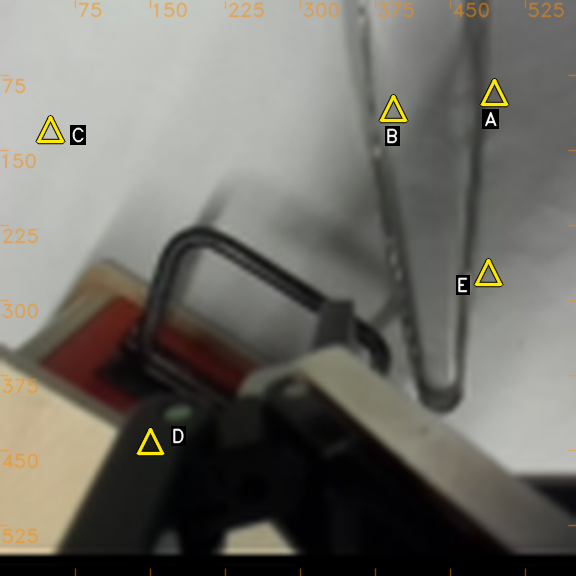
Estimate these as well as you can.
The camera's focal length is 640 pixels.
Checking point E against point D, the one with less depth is point D.
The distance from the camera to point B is 290 millimeters.
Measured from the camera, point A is 283 millimeters away.
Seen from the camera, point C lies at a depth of 312 millimeters.
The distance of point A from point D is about 243 millimeters.
